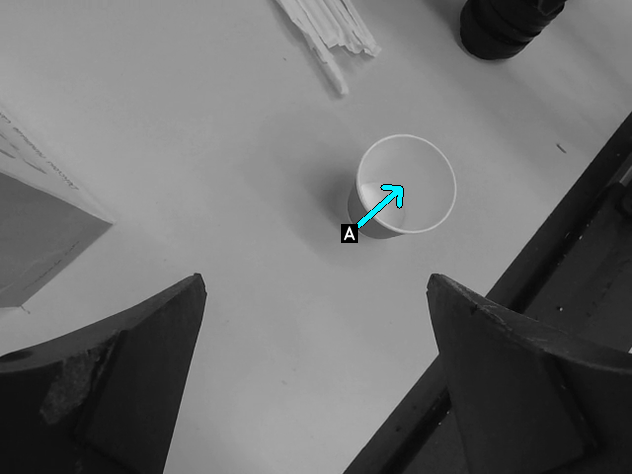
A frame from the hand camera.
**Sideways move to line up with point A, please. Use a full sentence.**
Lining my fingers up with point A takes a sideways move of 8.8 centimetres right.

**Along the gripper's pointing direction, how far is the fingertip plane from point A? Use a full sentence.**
In the pointing direction, the distance still to close between the jaws and point A is 22.0 centimetres.

